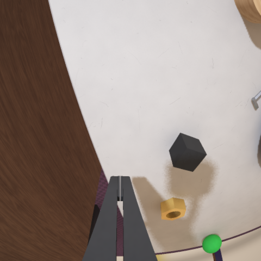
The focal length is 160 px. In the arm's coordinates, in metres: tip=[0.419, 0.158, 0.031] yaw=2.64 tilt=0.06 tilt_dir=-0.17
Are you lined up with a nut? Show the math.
Nut: at (172, 207)
Where the gripper would land: (122, 148)
Error right in the image ≈ 0.077 m
Error up in the image ≈ -0.099 m
Image right, in the arm's axes = (cos(yaw), sin(yaw)) = (cos(2.64), sin(2.64)) = (-0.877, 0.481)
Image up, in the arm's axes = (-sin(yaw), cos(yaw)) = (-0.481, -0.877)
Move = error right × image right + error up × image up = 0.077 × (-0.877, 0.481) + (-0.099) × (-0.481, -0.877) = (-0.020, 0.124) m
Goal = tip + move = (0.419, 0.158) + (-0.020, 0.124) = (0.399, 0.282) m
Length of the move = √((-0.020)² + 0.124²) = 0.126 m
Lined up (within 0.02 m)? 0.126 ≥ 0.02, so no
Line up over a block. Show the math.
Block: at (186, 152)
Where the gripper would land: (122, 148)
Error right in the image ≈ 0.062 m
Error up in the image ≈ 0.017 m (measured in the arm's xy plane; from this camera angle, the point appears below the landing spot)
Image right, in the arm's axes = (cos(yaw), sin(yaw)) = (cos(2.64), sin(2.64)) = (-0.877, 0.481)
Image up, in the arm's axes = (-sin(yaw), cos(yaw)) = (-0.481, -0.877)
Move = error right × image right + error up × image up = 0.062 × (-0.877, 0.481) + 0.017 × (-0.481, -0.877) = (-0.063, 0.015) m
Goal = tip + move = (0.419, 0.158) + (-0.063, 0.015) = (0.356, 0.173) m
Length of the move = √((-0.063)² + 0.015²) = 0.065 m
Lined up before the move (within 0.02 m)? 0.065 ≥ 0.02, so no
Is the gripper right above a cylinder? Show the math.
Cylinder: at (255, 14)
Where the gripper would land: (122, 148)
Error right in the image ≈ 0.109 m
Error up in the image ≈ 0.152 m
Image right, in the arm's axes = (cos(yaw), sin(yaw)) = (cos(2.64), sin(2.64)) = (-0.877, 0.481)
Image up, in the arm's axes = (-sin(yaw), cos(yaw)) = (-0.481, -0.877)
Move = error right × image right + error up × image up = 0.109 × (-0.877, 0.481) + 0.152 × (-0.481, -0.877) = (-0.169, -0.081) m
Goal = tip + move = (0.419, 0.158) + (-0.169, -0.081) = (0.250, 0.077) m
Length of the move = √((-0.169)² + (-0.081)²) = 0.187 m
Lined up (within 0.02 m)? 0.187 ≥ 0.02, so no
